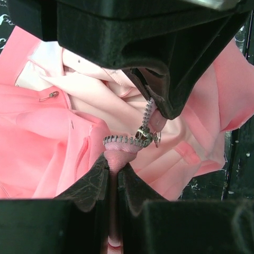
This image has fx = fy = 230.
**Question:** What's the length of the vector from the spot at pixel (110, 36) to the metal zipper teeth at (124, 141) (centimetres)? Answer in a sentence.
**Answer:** The distance separating the spot at pixel (110, 36) and the metal zipper teeth at (124, 141) is roughly 6.8 cm.

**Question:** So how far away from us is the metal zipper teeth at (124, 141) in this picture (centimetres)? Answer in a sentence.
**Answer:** From where the picture was taken, the metal zipper teeth at (124, 141) is about 11.4 cm away.

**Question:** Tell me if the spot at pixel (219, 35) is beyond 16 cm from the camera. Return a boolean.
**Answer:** False

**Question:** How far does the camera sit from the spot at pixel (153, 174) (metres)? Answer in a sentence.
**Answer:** The depth of the spot at pixel (153, 174) is 0.351 m.

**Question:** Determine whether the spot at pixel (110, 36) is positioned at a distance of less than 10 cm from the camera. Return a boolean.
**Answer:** True

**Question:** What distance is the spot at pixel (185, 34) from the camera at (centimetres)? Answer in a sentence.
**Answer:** Measured from the camera, the spot at pixel (185, 34) is 10.6 cm away.

